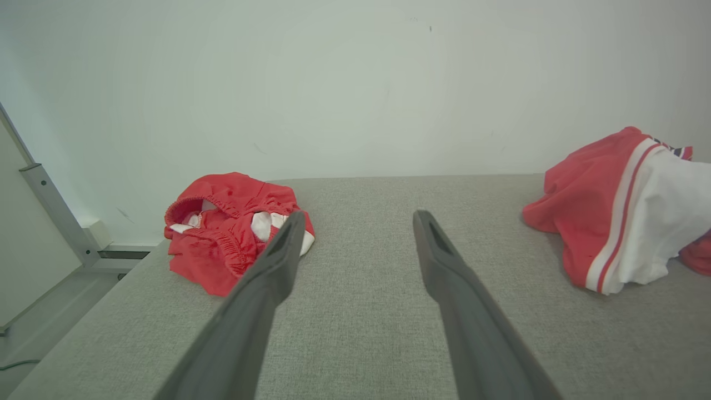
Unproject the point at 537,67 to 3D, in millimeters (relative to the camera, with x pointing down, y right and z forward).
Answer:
(-298, 374, 532)

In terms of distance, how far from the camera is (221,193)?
1.157ft

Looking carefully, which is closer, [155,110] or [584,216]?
[584,216]

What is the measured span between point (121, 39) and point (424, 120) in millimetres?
693

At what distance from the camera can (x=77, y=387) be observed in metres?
0.202

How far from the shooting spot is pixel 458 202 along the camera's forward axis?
0.373 metres

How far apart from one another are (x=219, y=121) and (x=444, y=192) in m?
0.541

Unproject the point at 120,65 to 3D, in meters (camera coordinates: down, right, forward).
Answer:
(-0.338, -0.532, 0.585)

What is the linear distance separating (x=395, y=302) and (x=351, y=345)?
0.054 meters

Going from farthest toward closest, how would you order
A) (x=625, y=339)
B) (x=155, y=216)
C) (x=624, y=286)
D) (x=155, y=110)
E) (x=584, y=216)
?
(x=155, y=216) > (x=155, y=110) > (x=584, y=216) > (x=624, y=286) > (x=625, y=339)

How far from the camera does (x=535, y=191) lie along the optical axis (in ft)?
1.286

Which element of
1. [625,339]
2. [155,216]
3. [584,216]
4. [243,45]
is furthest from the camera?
[155,216]

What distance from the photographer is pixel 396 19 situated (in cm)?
51.4

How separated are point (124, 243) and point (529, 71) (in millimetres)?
1194

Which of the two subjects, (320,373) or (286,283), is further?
(320,373)

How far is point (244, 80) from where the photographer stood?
0.585 metres

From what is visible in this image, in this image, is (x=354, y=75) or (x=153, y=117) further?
(x=153, y=117)

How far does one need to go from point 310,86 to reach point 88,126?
0.595m

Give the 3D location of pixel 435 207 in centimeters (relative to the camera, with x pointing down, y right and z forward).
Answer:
(-0.7, 11.0, 36.3)

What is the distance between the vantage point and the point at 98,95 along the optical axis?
24.43 inches

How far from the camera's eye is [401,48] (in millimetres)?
536

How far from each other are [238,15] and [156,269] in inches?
20.26

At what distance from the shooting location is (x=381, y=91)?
577mm
